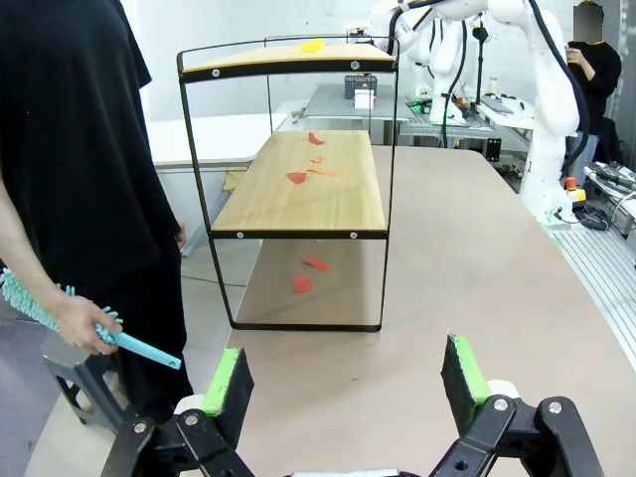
The z-distance from the camera to pixel (530,433) is 81mm.
The camera depth at pixel (443,196) is 828mm.
Straight-line distance, pixel (260,90) to pixel (443,196): 2562mm.
The range offset of pixel (260,90) beyond pixel (330,338) is 2454mm.
From the viewpoint of this photo, pixel (405,300) is 531mm away.
The distance between the lens and pixel (500,200) is 814mm.
In camera coordinates, pixel (482,367) has a depth of 417mm.
